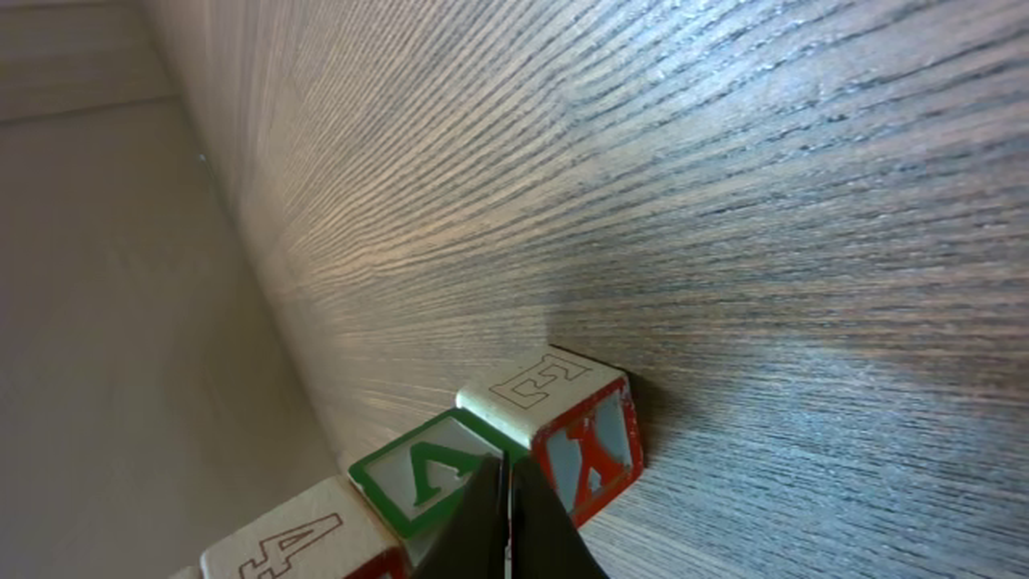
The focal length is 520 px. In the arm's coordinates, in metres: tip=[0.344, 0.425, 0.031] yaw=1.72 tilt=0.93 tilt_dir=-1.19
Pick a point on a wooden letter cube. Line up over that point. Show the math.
Wooden letter cube: pixel (552, 399)
Spot straight below the gripper: (653, 383)
Offset right in the picture ≈ -0.013 m
Offset up in the picture ≈ -0.003 m
Picture right, in the arm's axes = (cos(yaw), sin(yaw)) = (cos(1.72), sin(1.72)) = (-0.149, 0.989)
Picture up, in the arm's axes = (-sin(yaw), cos(yaw)) = (-0.989, -0.149)
Move = offset right × picture right + offset up × picture up = -0.013 × (-0.149, 0.989) + (-0.003) × (-0.989, -0.149) = (0.005, -0.012) m
New position = tip + move = (0.344, 0.425) + (0.005, -0.012) = (0.349, 0.413) m
Distance to move = √(0.005² + (-0.012)²) = 0.013 m
Lined up before the move (within 0.02 m)? 0.013 < 0.02, so yes
